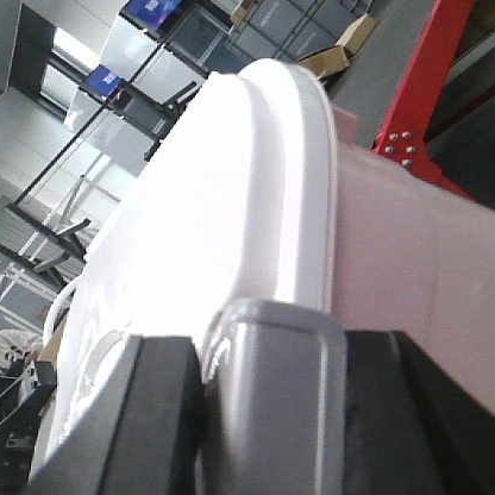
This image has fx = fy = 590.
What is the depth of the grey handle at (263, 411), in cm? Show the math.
Actual span ~ 2.2 cm
Endpoints: (208, 411), (342, 413)
Span in the image = sqrt((342 - 208)**2 + (413 - 411)**2) = 134 px
Depth = focal length * actual span / span in the image = 590 * 2.2 / 134 = 9.7 cm
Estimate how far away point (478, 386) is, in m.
0.16
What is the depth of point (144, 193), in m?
0.26
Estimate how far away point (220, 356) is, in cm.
10.1
